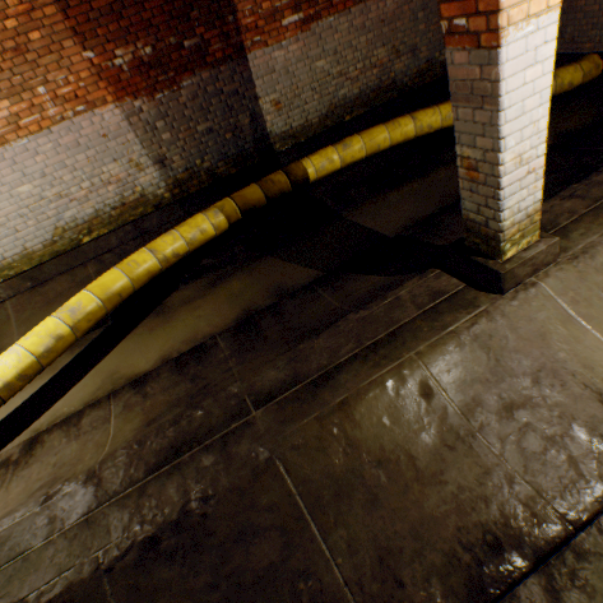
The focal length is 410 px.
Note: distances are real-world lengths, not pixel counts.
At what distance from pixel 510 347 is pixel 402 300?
0.95 metres

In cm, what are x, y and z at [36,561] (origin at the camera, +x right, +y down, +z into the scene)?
(-175, 172, 275)

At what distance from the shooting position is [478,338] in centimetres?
313

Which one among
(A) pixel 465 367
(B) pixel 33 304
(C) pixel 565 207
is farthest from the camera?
(B) pixel 33 304

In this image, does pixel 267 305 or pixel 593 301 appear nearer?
pixel 593 301

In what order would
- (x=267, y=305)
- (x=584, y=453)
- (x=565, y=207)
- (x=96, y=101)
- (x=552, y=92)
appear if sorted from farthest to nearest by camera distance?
(x=552, y=92), (x=96, y=101), (x=267, y=305), (x=565, y=207), (x=584, y=453)

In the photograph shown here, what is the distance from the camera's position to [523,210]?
10.3 feet

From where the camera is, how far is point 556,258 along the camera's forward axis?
3.43 meters

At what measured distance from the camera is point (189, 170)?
6.72 m

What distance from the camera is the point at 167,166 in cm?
655

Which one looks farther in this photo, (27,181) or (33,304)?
(33,304)

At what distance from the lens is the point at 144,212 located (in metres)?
6.72

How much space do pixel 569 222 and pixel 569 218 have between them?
0.07 metres

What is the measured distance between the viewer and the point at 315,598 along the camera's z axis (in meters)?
2.39

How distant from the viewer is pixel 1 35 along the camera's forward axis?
4901 millimetres

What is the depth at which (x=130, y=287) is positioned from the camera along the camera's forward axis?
5.40 metres

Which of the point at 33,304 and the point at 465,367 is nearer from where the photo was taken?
the point at 465,367

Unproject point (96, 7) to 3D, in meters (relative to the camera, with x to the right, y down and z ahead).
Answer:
(-2.61, -3.75, 5.16)

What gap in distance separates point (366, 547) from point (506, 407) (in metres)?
1.35

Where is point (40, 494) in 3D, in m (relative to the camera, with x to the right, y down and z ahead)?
(-2.05, 1.51, 3.26)

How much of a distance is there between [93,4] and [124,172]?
2.13 m

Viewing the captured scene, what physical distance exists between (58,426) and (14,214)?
11.5ft

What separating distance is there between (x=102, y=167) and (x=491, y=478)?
20.8 ft
